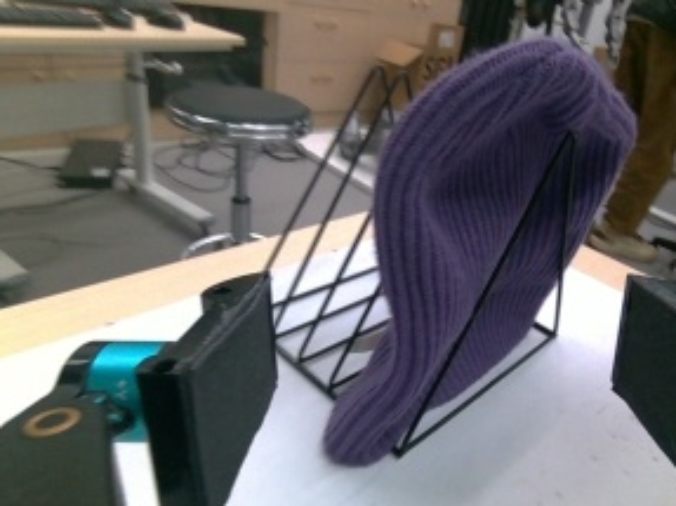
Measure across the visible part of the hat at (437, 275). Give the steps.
True span ≈ 23.8 cm
Edge pixels: (335, 462), (566, 43)
Apparent span = sqrt((566 - 335)^2 + (462 - 43)^2) = 478 px
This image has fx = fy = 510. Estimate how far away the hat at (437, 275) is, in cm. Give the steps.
Distance from the camera = focal length * true span / apparent span = 510 * 23.8 / 478 = 25.4 cm
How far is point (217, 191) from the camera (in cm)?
210.2
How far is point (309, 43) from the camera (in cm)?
272.6
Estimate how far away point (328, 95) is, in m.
2.968
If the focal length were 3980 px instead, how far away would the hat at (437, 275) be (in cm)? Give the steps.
Distance from the camera = focal length * true span / apparent span = 3980 * 23.8 / 478 = 198.2 cm
